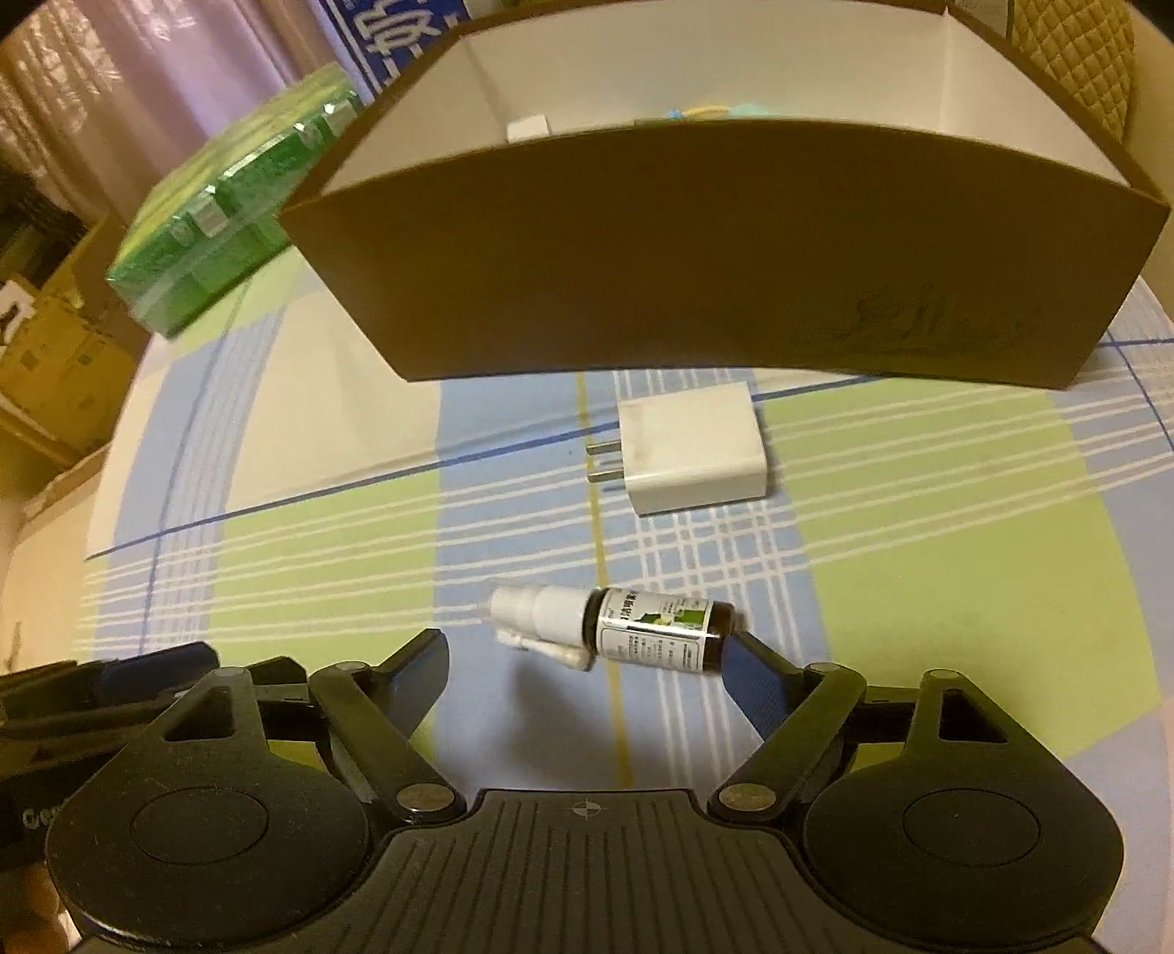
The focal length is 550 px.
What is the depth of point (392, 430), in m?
0.262
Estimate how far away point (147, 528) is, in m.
0.289
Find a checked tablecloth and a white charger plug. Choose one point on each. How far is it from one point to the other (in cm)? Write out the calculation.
Checked tablecloth: pixel (918, 572), depth ≈ 17.4 cm
White charger plug: pixel (690, 448), depth ≈ 19.0 cm
Offset across the image ≈ 9.6 cm
Depth offset = 19.0 - 17.4 = 1.6 cm
Straight-line distance = sqrt(offset across the image^2 + depth offset^2) = sqrt(9.6^2 + 1.6^2) = 9.7 cm
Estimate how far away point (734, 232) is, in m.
0.160
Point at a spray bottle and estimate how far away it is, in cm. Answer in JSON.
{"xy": [617, 626], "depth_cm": 17.1}
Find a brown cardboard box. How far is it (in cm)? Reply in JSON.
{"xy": [698, 271], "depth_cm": 18.0}
